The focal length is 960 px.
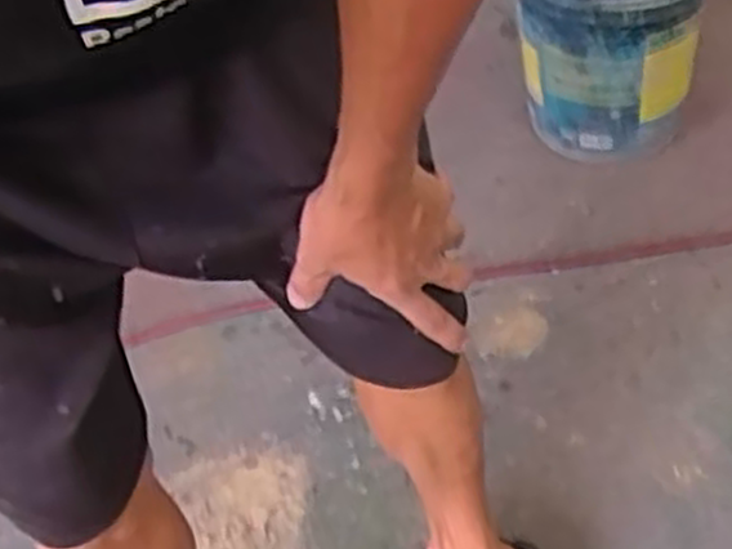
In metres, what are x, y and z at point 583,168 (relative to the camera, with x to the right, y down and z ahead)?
(0.371, -0.183, 1.640)

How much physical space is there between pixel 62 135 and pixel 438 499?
0.52 metres

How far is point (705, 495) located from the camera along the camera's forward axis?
111.9cm

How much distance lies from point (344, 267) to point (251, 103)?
0.11 metres

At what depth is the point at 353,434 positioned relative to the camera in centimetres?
127.1

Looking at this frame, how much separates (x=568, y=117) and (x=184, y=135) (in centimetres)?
105.9

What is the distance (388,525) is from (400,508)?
27 millimetres

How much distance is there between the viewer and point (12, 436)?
628mm

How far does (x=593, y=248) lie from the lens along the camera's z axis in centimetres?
148.3

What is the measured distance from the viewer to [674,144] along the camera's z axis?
1.66 metres

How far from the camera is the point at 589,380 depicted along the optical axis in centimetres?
128.5

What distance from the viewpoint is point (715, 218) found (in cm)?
151.8

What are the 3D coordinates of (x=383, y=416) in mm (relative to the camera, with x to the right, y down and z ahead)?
(16, 124, 841)

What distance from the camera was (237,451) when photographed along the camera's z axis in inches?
51.08

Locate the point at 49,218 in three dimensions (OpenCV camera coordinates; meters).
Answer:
(-0.171, -0.028, 0.591)

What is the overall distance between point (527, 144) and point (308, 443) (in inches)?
27.89

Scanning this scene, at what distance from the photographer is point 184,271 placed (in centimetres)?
65.7
